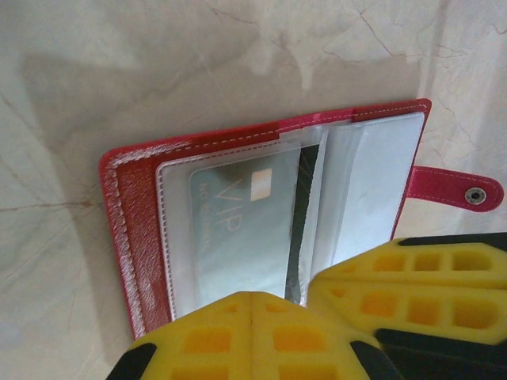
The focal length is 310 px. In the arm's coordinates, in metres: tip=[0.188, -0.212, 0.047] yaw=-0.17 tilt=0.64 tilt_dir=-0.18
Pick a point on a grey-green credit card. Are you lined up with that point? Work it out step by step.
Grey-green credit card: pixel (238, 229)
Spot straight below the gripper: (208, 264)
Offset right in the image ≈ 0.013 m
Offset up in the image ≈ 0.009 m
Image right, in the arm's axes = (cos(yaw), sin(yaw)) = (cos(-0.17), sin(-0.17)) = (0.986, -0.169)
Image up, in the arm's axes = (-sin(yaw), cos(yaw)) = (0.169, 0.986)
Move = offset right × image right + offset up × image up = 0.013 × (0.986, -0.169) + 0.009 × (0.169, 0.986) = (0.014, 0.007) m
Target = tip + move = (0.188, -0.212) + (0.014, 0.007) = (0.202, -0.205) m
Length of the move = √(0.014² + 0.007²) = 0.016 m
Lined up (within 0.02 m)? 0.016 < 0.02, so yes
